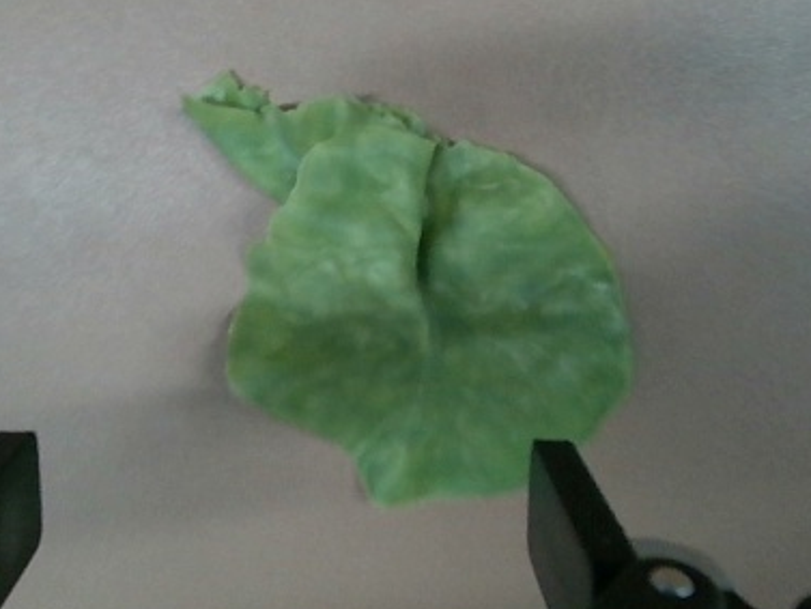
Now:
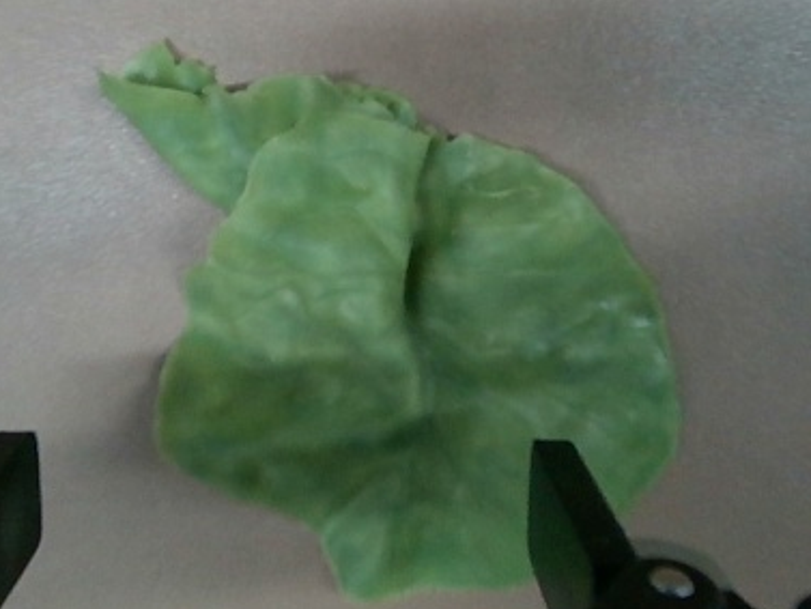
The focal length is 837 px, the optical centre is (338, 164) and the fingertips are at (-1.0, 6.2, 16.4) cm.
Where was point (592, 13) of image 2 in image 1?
[561, 46]
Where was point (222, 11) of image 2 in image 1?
[275, 48]
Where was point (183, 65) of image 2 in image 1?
[245, 90]
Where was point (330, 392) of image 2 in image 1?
[361, 338]
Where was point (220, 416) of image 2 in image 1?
[276, 359]
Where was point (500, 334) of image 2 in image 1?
[491, 294]
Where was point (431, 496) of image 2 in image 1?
[439, 419]
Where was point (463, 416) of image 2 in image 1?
[463, 355]
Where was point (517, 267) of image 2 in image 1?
[503, 242]
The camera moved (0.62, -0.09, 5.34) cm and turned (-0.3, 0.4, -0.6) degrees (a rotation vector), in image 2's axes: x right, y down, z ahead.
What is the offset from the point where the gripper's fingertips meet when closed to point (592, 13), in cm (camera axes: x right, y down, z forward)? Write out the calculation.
In image 1: (561, 46)
Lens distortion: small
Corrected for the turn = (561, 46) rotated by (0.3, -0.4, 0.6) degrees = (556, 44)
Disparity in x = 556 - 592 = -36 px
Pixels from centre = 556 - 338 = 218 px
Depth = (focal length × move right - pixels from centre × move ahead) / disparity = (837 × 0.62 - 218 × 5.34) / (-36) = (518.94 - 1164.12) / (-36) = -645.18 / (-36) = 17.9 cm
Right of the camera = (x - centre x) × depth / focal length = (592 - 338) × 17.9 / 837 = 5.4 cm
Down from the camera = (y - centre y) × depth / focal length = (13 - 164) × 17.9 / 837 = -3.2 cm
From the fingertips = (right, down, depth) - fingertips = (5.4, -3.2, 17.9) - (-1.0, 6.2, 16.4) = (6.4, -9.4, 1.5) cm
Between the fingers? no
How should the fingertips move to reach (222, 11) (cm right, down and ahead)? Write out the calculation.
In image 1: (275, 48)
Lens distortion: small
Corrected for the turn = (275, 48) rotated by (0.3, -0.4, 0.6) degrees = (270, 43)
Disparity in x = 270 - 222 = 48 px
Pixels from centre = 270 - 338 = -68 px
Depth = (focal length × move right - pixels from centre × move ahead) / disparity = (837 × 0.62 - (-68) × 5.34) / 48 = (518.94 - (-363.12)) / 48 = 882.06 / 48 = 18.4 cm
Right of the camera = (x - centre x) × depth / focal length = (222 - 338) × 18.4 / 837 = -2.6 cm
Down from the camera = (y - centre y) × depth / focal length = (11 - 164) × 18.4 / 837 = -3.4 cm
From the fingertips = (right, down, depth) - fingertips = (-2.6, -3.4, 18.4) - (-1.0, 6.2, 16.4) = (-1.6, -9.6, 2.0) cm
Between the fingers? no
